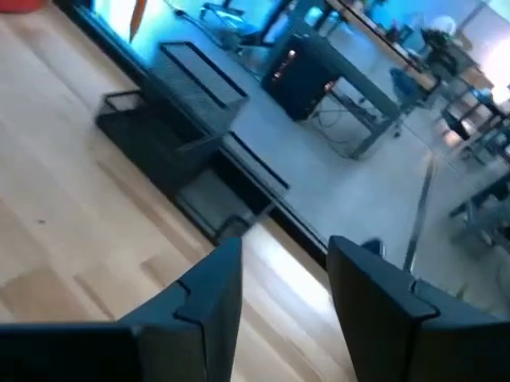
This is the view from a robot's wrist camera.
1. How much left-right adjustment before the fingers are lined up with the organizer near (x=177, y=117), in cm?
10.4 to the left
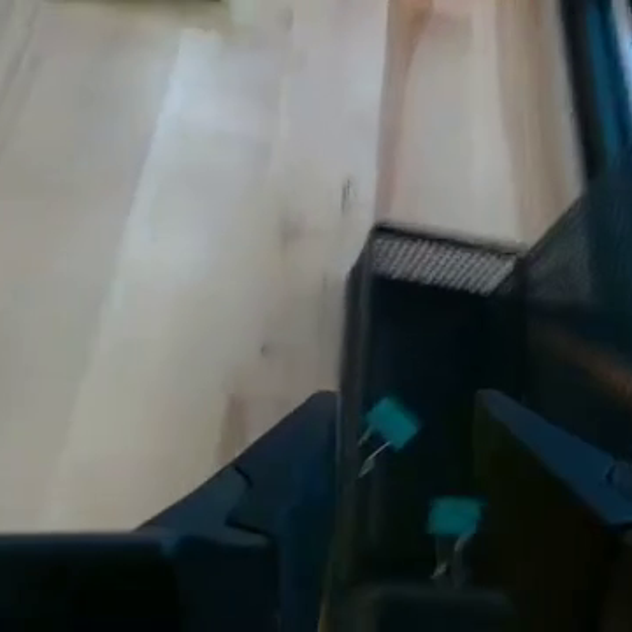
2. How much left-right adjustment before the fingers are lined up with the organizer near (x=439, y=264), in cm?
1.9 to the right
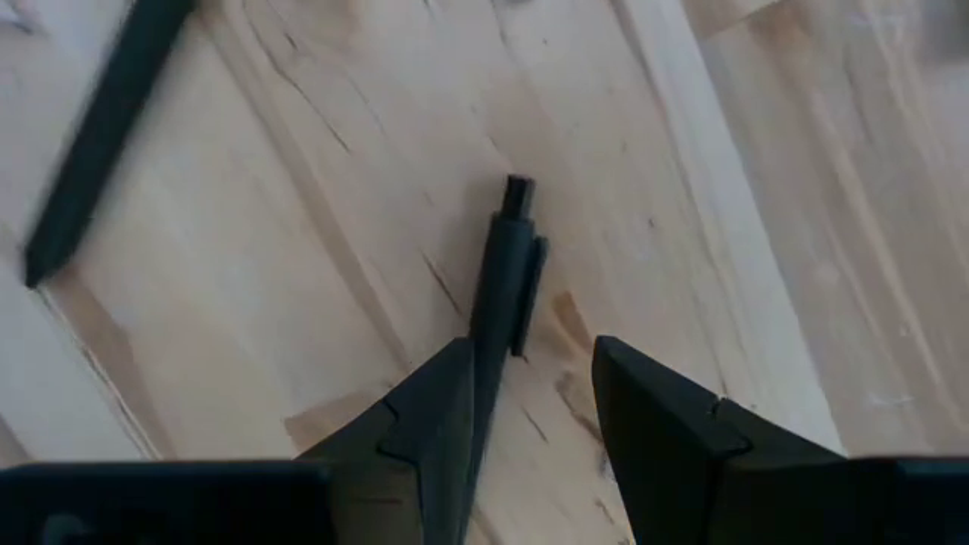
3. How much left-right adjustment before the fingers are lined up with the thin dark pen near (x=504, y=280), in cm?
0.8 to the left
